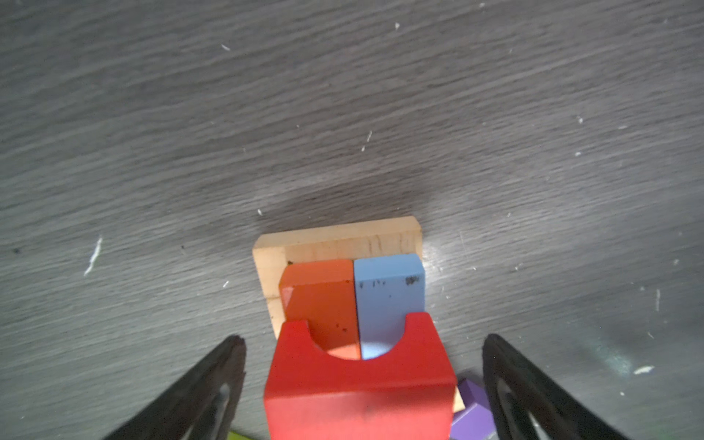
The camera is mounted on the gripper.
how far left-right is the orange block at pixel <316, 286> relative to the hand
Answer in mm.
left: 16
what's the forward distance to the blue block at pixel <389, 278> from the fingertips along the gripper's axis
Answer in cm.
1.5
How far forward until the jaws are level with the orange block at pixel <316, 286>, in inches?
0.5
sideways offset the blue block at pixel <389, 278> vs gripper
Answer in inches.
right: 0.5
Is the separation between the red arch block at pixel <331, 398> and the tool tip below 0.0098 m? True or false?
false
